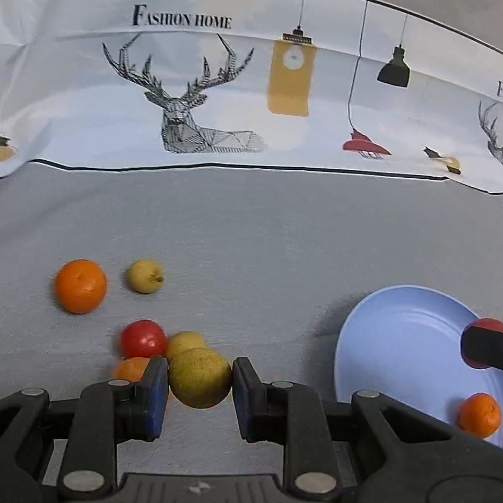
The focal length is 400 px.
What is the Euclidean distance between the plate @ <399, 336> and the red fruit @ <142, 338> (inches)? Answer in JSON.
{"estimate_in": 8.5}
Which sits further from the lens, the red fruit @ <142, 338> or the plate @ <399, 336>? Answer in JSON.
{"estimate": "plate"}
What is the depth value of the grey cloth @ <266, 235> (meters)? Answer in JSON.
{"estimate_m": 0.367}
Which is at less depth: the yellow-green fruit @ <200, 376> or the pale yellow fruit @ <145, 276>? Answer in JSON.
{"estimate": "yellow-green fruit"}
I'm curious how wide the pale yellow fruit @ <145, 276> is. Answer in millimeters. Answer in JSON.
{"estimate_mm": 30}
